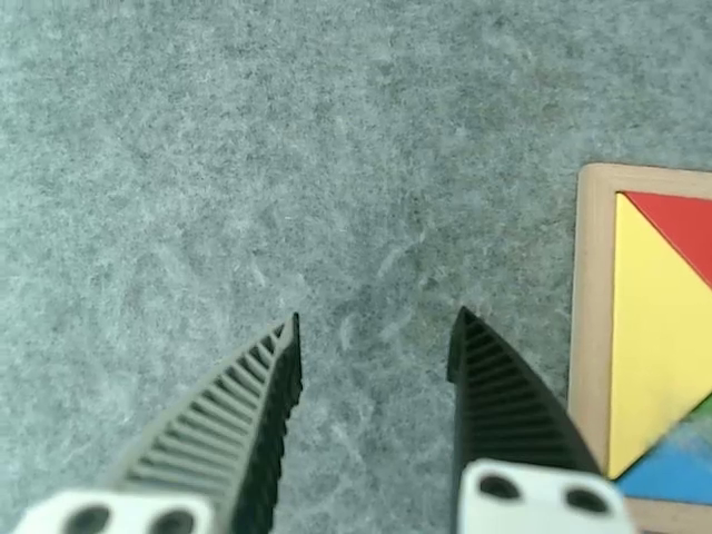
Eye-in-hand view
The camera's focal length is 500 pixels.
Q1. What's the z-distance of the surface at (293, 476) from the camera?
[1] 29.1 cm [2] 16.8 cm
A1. 2

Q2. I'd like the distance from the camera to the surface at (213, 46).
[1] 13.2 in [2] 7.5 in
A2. 2

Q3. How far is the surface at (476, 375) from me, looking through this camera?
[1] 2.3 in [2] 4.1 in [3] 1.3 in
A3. 2

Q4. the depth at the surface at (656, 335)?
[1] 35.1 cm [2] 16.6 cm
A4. 2

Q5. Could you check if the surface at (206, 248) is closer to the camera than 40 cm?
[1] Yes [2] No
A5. 1

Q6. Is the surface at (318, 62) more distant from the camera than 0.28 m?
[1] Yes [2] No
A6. 2

